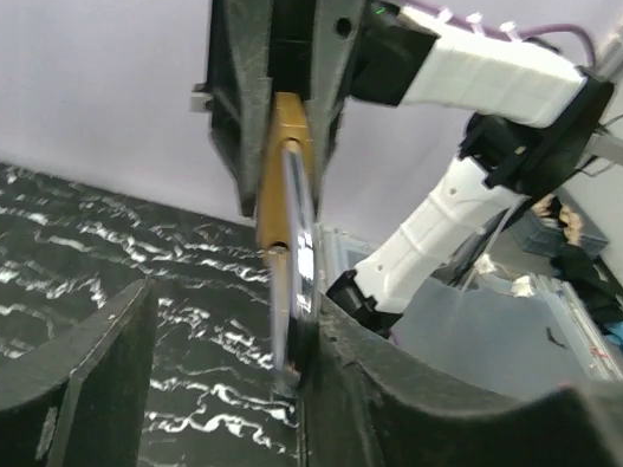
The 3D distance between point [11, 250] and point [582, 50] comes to 839 mm.
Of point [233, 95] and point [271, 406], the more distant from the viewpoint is point [271, 406].
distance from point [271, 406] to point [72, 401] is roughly 598 mm
